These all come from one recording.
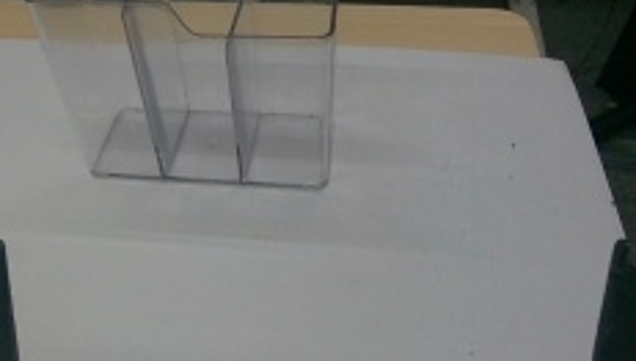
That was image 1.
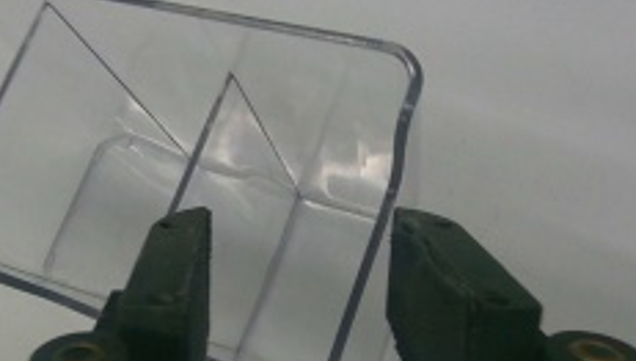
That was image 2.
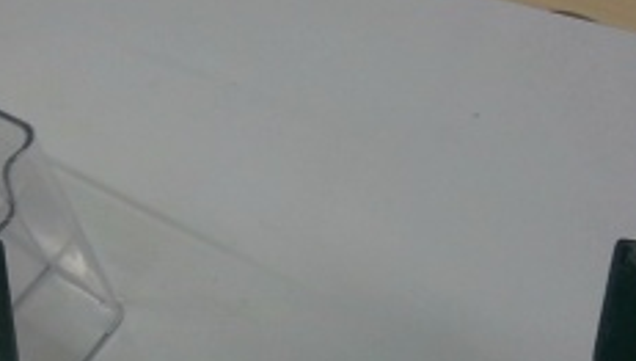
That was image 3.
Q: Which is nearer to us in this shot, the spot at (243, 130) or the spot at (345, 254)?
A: spot at (345, 254)
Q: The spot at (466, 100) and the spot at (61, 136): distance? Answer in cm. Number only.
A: 19.8
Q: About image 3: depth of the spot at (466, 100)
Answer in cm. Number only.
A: 30.2
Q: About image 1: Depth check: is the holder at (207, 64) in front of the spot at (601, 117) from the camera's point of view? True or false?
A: True
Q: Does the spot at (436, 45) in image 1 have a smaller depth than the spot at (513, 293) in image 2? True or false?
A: False
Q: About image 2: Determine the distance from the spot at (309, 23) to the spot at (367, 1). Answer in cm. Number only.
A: 2.2
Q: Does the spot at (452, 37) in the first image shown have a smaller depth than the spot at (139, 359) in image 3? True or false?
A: False
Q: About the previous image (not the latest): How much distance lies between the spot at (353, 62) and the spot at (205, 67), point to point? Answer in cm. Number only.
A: 5.7
